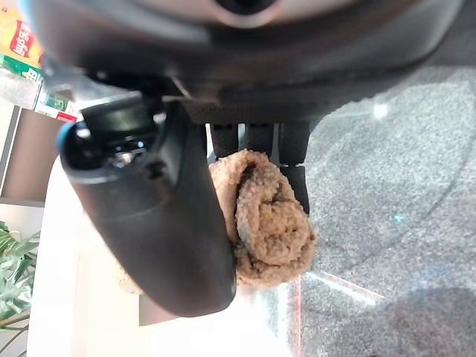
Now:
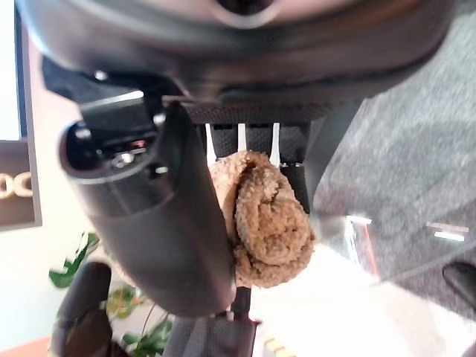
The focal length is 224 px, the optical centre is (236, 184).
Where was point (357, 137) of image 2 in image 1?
hidden
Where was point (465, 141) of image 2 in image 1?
[408, 216]
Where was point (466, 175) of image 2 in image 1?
[404, 254]
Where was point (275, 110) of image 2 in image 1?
on the gripper
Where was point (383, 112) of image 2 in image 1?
[333, 164]
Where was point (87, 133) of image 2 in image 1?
on the gripper
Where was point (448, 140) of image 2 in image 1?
[391, 211]
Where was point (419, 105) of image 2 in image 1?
[369, 166]
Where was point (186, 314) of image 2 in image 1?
on the gripper
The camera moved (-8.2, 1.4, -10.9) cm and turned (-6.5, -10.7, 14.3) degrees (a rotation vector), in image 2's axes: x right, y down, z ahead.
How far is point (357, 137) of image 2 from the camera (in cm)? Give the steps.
Match in image 1: hidden, so can't triangulate
Depth by eye ≈ 62.2 cm
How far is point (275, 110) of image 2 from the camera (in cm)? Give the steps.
Match in image 1: it moves with the camera, so can't triangulate
Depth by eye ≈ 7.5 cm
